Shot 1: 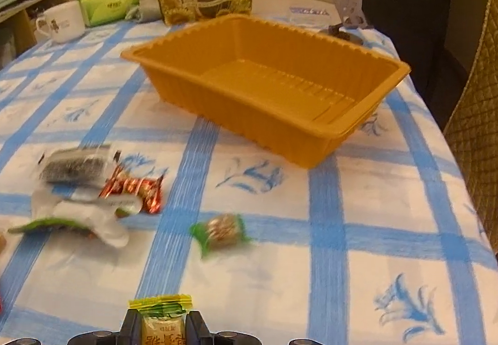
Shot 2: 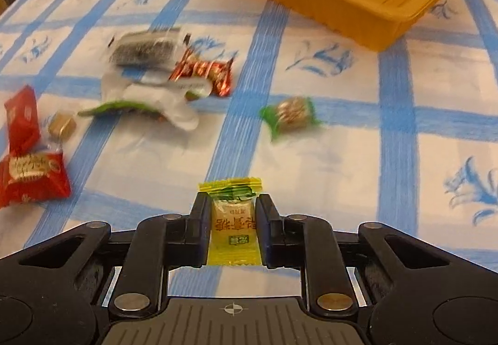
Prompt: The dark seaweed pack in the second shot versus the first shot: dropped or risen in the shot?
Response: risen

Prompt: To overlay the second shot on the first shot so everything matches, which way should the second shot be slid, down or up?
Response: down

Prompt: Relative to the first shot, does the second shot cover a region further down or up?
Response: down

